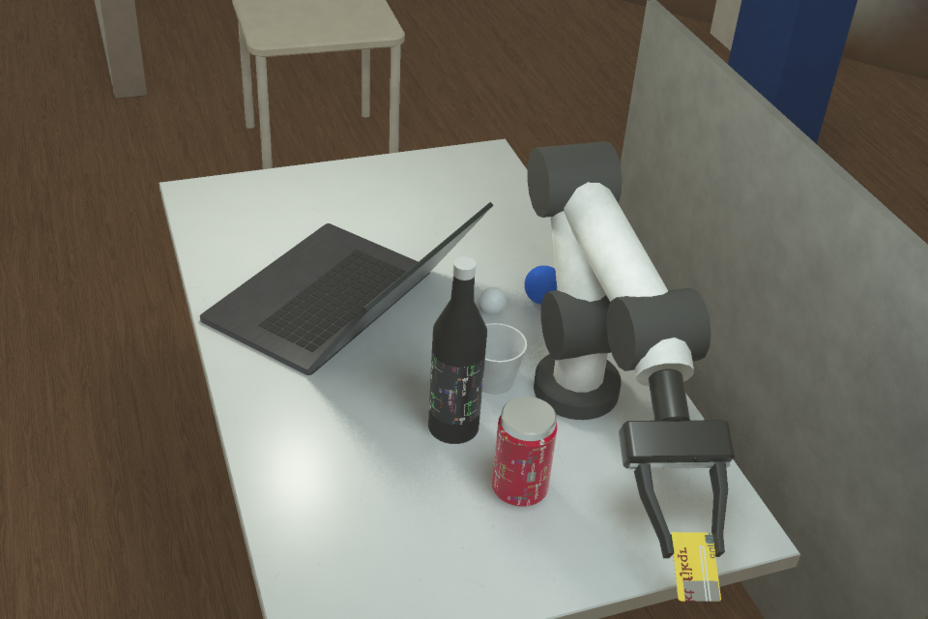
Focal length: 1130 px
(1) Pixel (x=710, y=209) is how far from the camera in meters? Answer in JSON.
Solution: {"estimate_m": 2.18}
(2) Pixel (x=532, y=409) is how far from the camera in meters? Answer in JSON.
Solution: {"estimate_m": 1.52}
(3) Pixel (x=231, y=604) is how far from the camera in meters? Answer in JSON.
Solution: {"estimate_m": 2.19}
(4) The card at (x=695, y=567) is how far from the camera in meters? Answer in JSON.
Solution: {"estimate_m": 1.40}
